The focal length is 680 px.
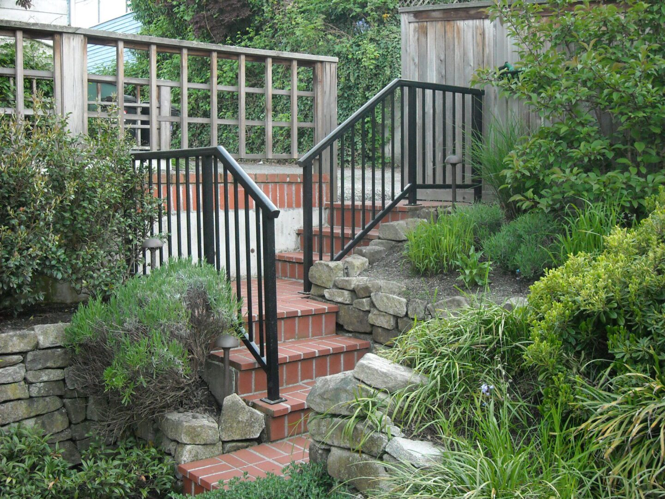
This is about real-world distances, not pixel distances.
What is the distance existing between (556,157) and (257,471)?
2670 mm

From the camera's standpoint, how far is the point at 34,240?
12.2 ft

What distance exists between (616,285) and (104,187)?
2.86m

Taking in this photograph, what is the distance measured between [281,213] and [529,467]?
3.66 meters

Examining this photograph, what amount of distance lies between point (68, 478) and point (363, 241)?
280 centimetres

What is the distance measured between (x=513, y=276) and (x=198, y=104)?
30.9 ft

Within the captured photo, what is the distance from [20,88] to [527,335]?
368 centimetres

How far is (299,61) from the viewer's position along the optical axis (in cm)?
612

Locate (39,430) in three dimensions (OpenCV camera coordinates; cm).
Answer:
(-153, 95, 358)

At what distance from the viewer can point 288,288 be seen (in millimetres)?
5156

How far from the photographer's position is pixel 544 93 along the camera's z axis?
4305 millimetres

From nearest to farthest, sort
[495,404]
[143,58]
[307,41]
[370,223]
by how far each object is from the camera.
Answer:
[495,404] < [370,223] < [307,41] < [143,58]

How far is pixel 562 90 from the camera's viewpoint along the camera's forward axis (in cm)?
434

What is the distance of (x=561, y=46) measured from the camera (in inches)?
203

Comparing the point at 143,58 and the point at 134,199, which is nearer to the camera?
the point at 134,199

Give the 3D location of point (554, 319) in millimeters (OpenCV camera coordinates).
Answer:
(860, 269, 2654)

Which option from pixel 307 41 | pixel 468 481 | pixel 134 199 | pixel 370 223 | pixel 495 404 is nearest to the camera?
pixel 468 481

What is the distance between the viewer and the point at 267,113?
237 inches

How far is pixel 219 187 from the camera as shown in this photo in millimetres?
5656

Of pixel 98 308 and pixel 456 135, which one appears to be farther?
pixel 456 135

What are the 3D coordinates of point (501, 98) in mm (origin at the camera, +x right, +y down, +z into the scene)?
(1410, -1256, 5703)

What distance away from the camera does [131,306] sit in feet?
11.6

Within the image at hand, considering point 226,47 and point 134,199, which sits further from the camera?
point 226,47
